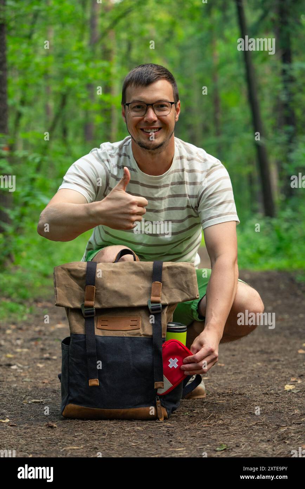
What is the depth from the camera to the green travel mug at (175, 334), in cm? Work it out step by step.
Edges: (168, 322), (185, 345)
Physical span across the line of sight ~ 13.5 cm
Apparent span = sqrt((185 - 168)**2 + (345 - 322)**2) = 29 px
Focal length ~ 520 px
Depth = focal length * physical span / apparent span = 520 * 13.5 / 29 = 242.1 cm
